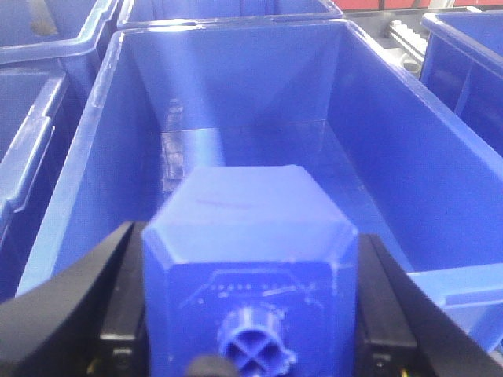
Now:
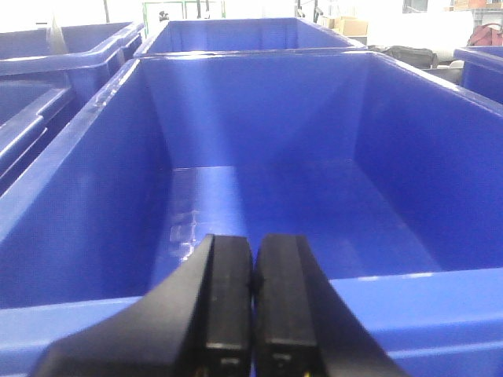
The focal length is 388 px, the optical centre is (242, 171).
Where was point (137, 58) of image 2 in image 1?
[122, 31]
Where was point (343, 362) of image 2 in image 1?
on the gripper
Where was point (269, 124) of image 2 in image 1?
[249, 90]
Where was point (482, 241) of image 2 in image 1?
[418, 211]
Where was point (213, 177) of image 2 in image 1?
[199, 141]
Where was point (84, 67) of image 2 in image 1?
[75, 54]
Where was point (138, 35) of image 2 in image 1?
[118, 0]
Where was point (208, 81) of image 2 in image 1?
[191, 51]
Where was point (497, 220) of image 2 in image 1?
[429, 197]
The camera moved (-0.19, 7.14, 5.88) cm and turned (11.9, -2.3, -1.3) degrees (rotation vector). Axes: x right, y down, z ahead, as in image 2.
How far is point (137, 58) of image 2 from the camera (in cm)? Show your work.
In image 1: (122, 31)
Lens distortion: small
With the camera's turn undone = (122, 31) rotated by (-11.9, 2.3, 1.3) degrees = (147, 116)
Parallax in y = 116 - 58 = 58 px
Pixels from centre = 116 - 171 = -55 px
Depth = (focal length * move down - pixels from centre * move ahead) / parallax = (388 * 7.14 - (-55) * 5.88) / 58 = (2770.32 - (-323.4)) / 58 = 3093.72 / 58 = 53.3 cm
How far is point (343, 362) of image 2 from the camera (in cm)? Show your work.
In image 1: it moves with the camera, so can't triangulate
Depth ~ 6.4 cm
